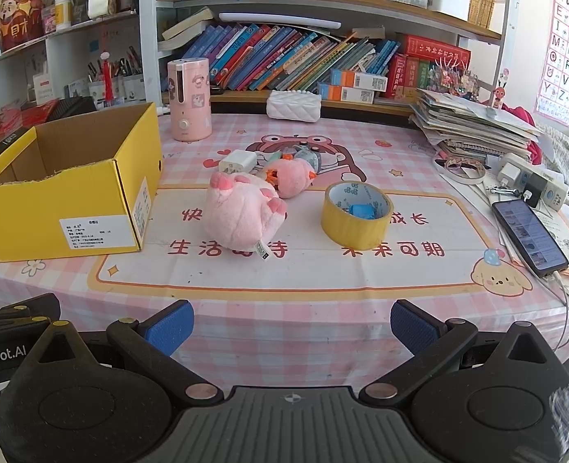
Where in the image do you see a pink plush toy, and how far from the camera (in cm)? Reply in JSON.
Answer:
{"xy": [240, 215], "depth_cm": 29.3}

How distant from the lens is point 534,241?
344 mm

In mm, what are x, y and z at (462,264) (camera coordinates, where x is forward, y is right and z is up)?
(333, 221, -41)

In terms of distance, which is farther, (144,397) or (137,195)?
(137,195)

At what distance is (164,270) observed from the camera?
307mm

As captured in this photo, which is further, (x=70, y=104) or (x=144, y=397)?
(x=70, y=104)

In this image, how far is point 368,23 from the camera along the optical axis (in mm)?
725

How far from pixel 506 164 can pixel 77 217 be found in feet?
2.36

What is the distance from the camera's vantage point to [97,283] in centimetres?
28.4

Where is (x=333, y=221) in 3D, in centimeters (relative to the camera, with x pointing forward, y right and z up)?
(34.9, 5.6, 1.2)

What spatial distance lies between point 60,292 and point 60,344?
0.28 m

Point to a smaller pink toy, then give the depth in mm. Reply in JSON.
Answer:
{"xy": [293, 180], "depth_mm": 402}

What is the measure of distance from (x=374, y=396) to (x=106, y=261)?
341 mm

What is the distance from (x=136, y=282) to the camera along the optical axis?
0.956ft

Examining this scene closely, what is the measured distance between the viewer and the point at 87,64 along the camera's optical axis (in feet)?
2.75

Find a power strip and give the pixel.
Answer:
(555,194)

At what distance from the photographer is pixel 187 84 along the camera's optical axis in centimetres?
50.3

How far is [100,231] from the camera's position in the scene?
29.7cm

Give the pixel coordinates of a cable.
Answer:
(564, 288)

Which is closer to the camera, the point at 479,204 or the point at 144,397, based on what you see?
the point at 144,397

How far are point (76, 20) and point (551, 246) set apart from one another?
1.29 meters

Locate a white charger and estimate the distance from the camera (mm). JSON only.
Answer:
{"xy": [238, 162], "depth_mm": 450}

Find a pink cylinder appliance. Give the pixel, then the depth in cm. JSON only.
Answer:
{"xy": [189, 98], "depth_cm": 52.2}
